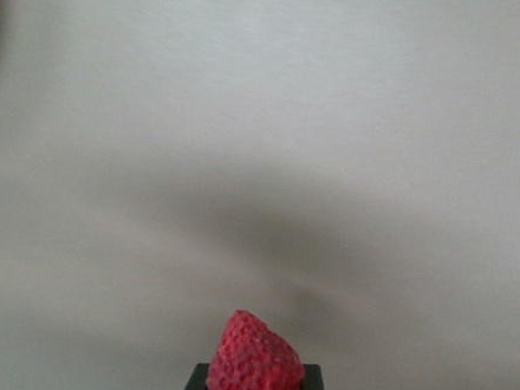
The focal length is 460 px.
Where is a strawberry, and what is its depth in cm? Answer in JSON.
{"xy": [254, 379], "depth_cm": 13.3}
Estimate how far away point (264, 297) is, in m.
0.277
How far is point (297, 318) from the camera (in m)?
0.280
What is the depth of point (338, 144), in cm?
25.8
